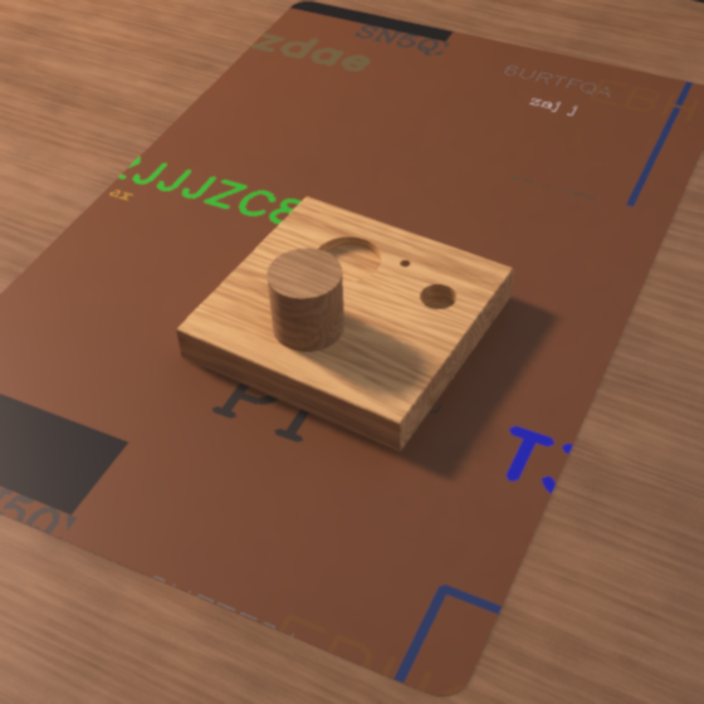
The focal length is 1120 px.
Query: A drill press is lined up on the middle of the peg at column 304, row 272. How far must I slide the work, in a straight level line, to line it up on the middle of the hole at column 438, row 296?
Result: 6.0 cm
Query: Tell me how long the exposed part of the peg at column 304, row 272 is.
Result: 3.1 cm
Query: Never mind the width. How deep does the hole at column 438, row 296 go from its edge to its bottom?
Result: 1.1 cm
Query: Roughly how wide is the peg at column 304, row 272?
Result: 3.1 cm
